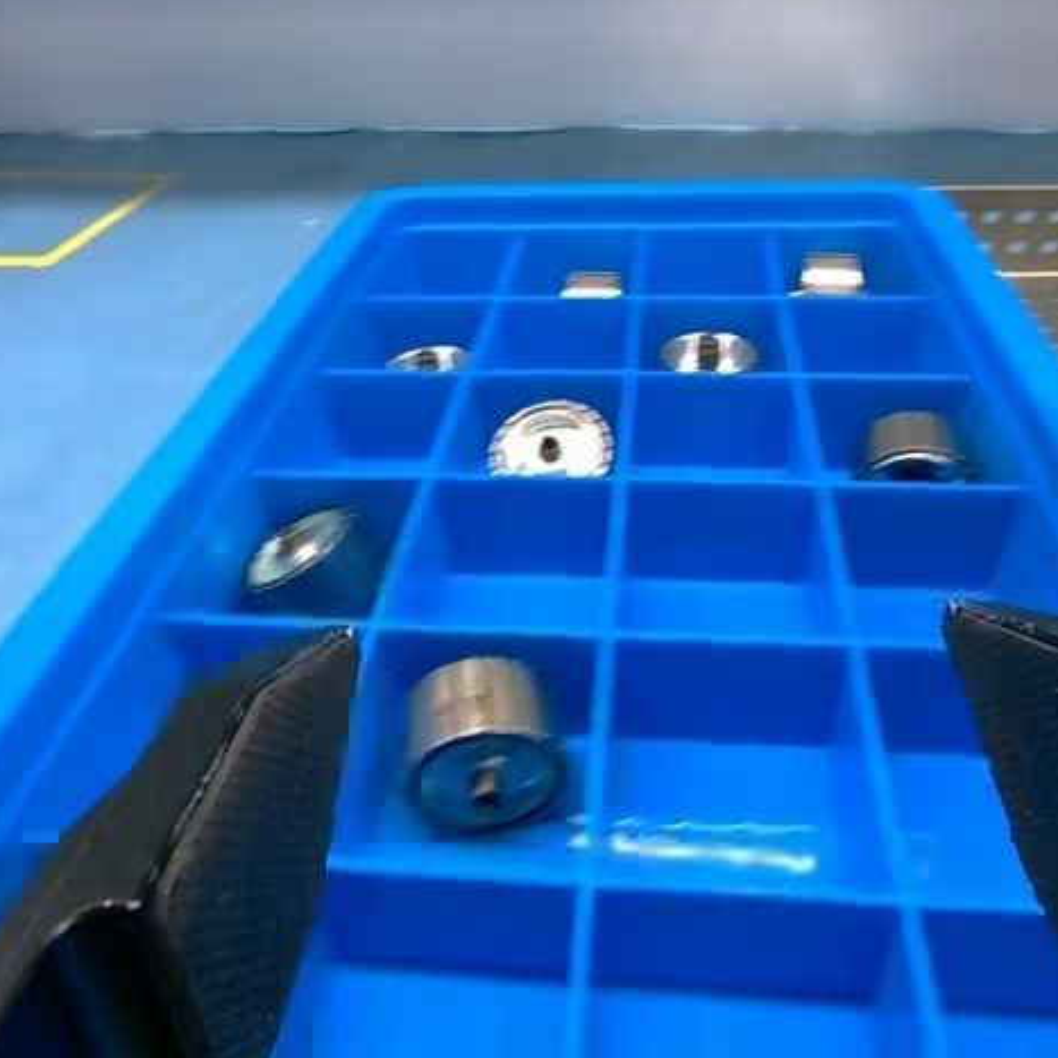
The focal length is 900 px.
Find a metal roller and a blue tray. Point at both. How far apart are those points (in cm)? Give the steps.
Metal roller: pixel (488, 766), depth ≈ 19.0 cm
Blue tray: pixel (796, 900), depth ≈ 15.1 cm
Offset across the image ≈ 5.7 cm
Depth offset = 19.0 - 15.1 = 3.9 cm
Straight-line distance = √(offset across the image² + depth offset²) = √(5.7² + 3.9²) = 6.9 cm
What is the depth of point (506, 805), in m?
0.20
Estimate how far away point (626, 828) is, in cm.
20.2
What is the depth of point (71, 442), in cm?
38.4
